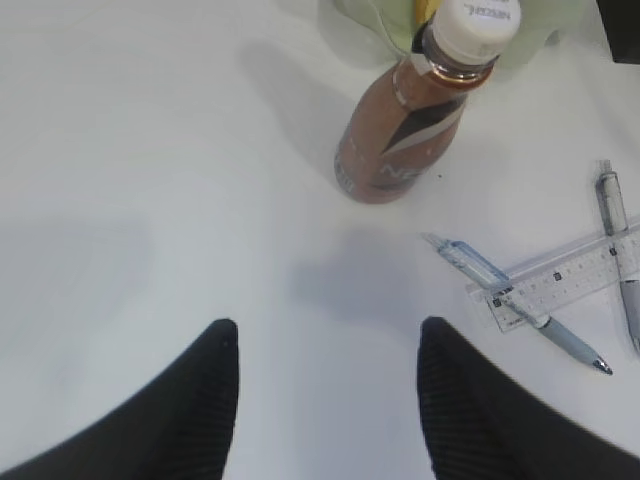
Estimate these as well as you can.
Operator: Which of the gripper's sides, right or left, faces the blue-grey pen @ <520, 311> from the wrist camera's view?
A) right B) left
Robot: A
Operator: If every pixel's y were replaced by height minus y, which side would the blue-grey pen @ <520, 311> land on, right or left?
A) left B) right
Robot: B
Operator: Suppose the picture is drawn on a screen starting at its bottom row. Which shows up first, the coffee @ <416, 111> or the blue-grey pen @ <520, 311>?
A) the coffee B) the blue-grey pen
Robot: B
